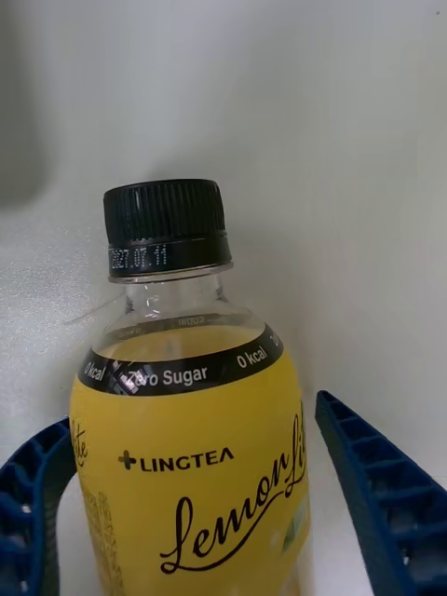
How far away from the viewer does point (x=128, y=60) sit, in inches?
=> around 4.6 in
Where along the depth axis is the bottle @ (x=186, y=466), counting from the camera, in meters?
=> around 0.073 m
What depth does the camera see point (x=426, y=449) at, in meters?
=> around 0.159 m
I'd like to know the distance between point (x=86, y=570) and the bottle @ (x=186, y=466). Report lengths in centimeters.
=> around 11.3 cm
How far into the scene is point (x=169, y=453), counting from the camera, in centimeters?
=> around 7.3 cm
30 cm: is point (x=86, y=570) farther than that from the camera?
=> no
